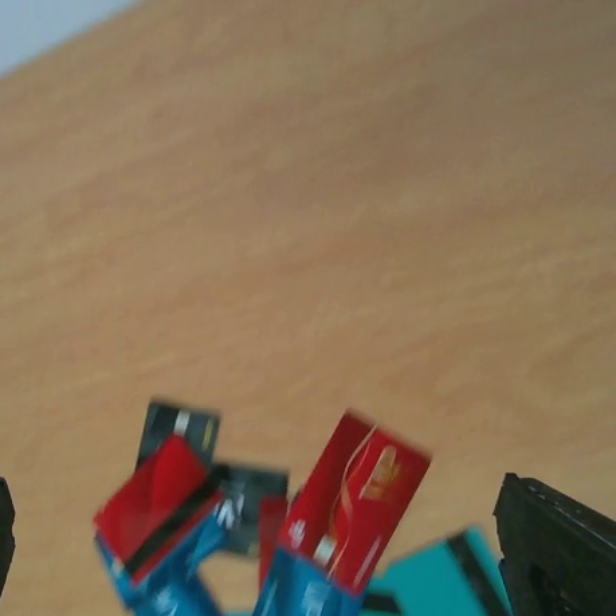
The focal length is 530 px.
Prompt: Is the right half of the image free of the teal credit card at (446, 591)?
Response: No

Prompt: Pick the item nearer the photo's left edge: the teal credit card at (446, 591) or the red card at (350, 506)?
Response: The red card

